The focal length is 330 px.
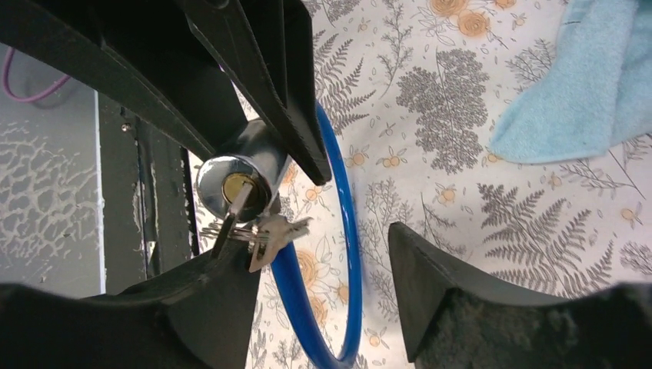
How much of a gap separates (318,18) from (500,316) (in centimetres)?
40.8

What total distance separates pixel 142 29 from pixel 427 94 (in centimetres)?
27.7

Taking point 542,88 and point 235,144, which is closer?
point 235,144

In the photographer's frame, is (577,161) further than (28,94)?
No

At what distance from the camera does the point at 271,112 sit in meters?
0.117

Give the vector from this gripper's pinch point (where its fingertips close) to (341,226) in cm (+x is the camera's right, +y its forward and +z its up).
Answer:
(1.3, 18.2, -2.0)

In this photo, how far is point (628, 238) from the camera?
0.266 meters

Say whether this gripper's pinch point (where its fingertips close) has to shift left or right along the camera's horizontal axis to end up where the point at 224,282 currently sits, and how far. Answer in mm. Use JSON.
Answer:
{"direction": "left", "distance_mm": 28}

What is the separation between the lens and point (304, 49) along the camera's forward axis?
0.480 ft

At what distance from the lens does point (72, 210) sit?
1.395 ft

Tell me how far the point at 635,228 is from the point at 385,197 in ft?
0.666

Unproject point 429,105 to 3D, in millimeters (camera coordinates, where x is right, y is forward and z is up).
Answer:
(101, 334, 83)

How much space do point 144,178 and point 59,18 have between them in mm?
355

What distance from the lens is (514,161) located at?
291 mm

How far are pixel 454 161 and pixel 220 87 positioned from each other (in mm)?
236

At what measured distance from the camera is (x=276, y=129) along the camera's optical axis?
120 mm

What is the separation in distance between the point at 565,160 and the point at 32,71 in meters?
0.721

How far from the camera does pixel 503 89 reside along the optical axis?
0.318m

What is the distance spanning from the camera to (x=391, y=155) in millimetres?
333

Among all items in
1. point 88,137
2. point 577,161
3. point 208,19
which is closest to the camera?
point 208,19

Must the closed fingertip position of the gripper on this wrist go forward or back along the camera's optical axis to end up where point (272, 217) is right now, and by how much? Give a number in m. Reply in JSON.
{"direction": "back", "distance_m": 0.028}

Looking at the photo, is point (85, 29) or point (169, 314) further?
point (85, 29)

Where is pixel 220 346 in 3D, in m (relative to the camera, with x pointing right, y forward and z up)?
(-0.029, 0.089, -0.042)

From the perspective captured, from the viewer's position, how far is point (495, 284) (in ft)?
0.260

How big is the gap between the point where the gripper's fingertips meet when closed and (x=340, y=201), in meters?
0.170

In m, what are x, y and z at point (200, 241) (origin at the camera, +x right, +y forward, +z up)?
(-0.144, 0.369, -0.060)

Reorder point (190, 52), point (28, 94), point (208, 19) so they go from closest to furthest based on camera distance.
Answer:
1. point (208, 19)
2. point (190, 52)
3. point (28, 94)
